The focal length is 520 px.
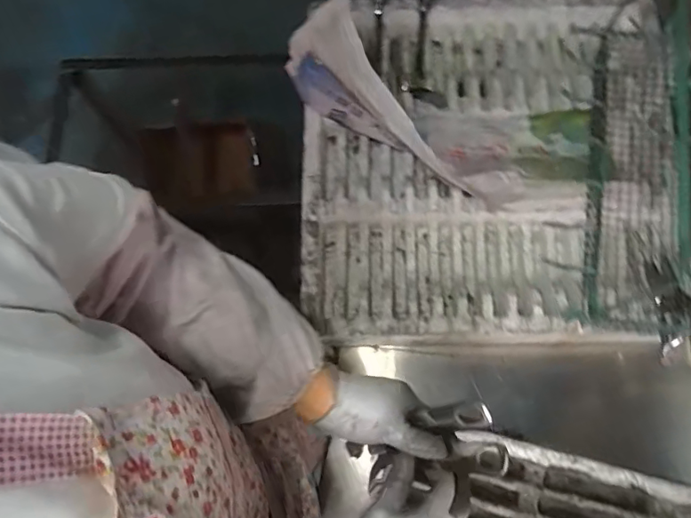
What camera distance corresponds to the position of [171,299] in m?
0.402

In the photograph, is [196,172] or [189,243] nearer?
[189,243]

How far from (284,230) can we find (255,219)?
0.173ft

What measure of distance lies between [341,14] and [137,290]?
0.408 meters

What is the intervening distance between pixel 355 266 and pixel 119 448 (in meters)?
0.551

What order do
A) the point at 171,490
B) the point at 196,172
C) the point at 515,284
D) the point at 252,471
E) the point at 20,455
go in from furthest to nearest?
the point at 196,172
the point at 515,284
the point at 252,471
the point at 171,490
the point at 20,455

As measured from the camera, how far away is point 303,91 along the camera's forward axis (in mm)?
768

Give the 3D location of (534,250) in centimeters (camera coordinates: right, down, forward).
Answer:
(27.9, -1.2, 73.9)

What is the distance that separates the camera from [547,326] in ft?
2.163

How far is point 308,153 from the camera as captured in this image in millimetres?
778

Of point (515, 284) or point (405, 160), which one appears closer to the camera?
point (515, 284)

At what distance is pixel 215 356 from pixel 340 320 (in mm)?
285

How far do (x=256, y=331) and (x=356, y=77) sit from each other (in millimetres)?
358

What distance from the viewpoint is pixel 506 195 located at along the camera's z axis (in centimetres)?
70.1

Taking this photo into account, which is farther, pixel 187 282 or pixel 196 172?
pixel 196 172

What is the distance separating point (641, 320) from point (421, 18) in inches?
22.29

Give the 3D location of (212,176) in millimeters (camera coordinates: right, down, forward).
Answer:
(-339, -208, 1432)

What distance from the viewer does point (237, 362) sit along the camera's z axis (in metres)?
0.426

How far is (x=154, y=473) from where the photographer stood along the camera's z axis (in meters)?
0.234

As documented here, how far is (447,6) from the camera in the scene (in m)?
0.834

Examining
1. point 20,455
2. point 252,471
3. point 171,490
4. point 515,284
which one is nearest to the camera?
point 20,455

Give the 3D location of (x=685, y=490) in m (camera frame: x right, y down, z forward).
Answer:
(0.422, 0.287, 0.575)

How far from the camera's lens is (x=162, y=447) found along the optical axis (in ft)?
0.803
